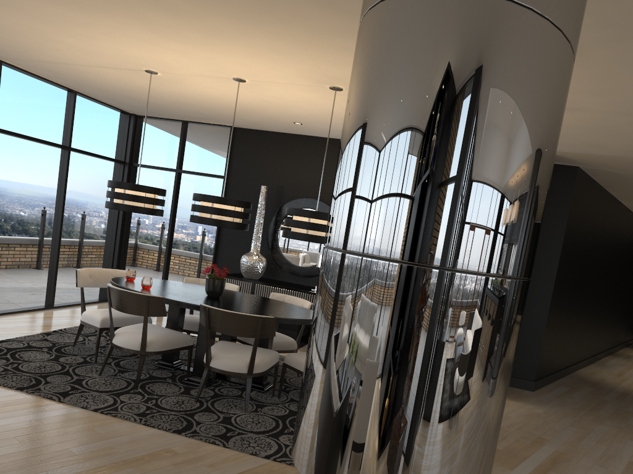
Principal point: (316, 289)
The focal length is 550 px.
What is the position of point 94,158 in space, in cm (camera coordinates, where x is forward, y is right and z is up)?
(727, -296, 175)

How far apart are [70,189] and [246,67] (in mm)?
3637

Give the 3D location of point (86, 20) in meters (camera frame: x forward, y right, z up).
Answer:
(3.90, -1.64, 1.92)

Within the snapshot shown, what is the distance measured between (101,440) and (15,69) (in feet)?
14.8

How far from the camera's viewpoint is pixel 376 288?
1253mm

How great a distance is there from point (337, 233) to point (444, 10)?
1.79 feet

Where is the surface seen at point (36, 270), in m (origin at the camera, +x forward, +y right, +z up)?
(6.67, -3.42, 0.23)

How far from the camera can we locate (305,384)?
4.84 ft

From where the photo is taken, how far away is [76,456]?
320cm

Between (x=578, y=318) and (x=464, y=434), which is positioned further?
(x=578, y=318)

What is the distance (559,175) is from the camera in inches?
253

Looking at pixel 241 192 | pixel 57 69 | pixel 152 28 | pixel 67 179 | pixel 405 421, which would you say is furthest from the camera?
pixel 241 192

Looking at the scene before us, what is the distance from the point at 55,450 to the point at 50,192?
438 cm

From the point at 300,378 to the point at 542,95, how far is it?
178 inches

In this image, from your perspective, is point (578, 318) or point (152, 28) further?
point (578, 318)

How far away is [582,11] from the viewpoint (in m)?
1.39

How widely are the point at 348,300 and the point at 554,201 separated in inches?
234

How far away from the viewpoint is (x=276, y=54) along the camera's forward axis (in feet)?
13.0

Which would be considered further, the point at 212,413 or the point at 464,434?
the point at 212,413

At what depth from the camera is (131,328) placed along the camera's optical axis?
4.72 metres

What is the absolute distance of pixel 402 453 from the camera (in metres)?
1.27

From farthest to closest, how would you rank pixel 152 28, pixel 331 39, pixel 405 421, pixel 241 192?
pixel 241 192, pixel 152 28, pixel 331 39, pixel 405 421

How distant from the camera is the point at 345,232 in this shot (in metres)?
1.33
